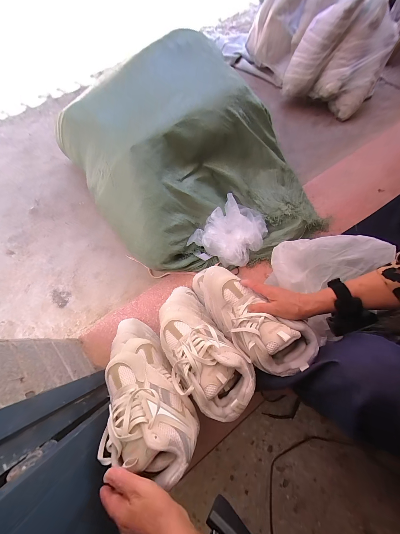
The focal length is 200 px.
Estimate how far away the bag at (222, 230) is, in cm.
67.1
